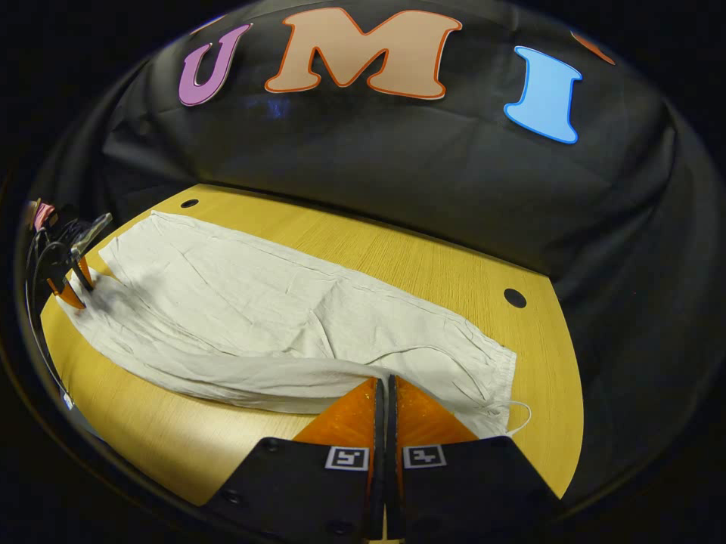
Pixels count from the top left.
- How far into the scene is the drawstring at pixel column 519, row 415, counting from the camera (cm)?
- 20.7cm.
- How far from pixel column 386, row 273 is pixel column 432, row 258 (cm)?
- 11.5cm.
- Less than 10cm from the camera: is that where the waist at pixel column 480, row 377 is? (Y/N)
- N.
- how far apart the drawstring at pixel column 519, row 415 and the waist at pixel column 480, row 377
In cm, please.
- 8.8cm.
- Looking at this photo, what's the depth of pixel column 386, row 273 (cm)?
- 39.5cm.
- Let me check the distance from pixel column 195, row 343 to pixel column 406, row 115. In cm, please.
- 52.2cm.
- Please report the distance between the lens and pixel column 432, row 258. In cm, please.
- 45.0cm.
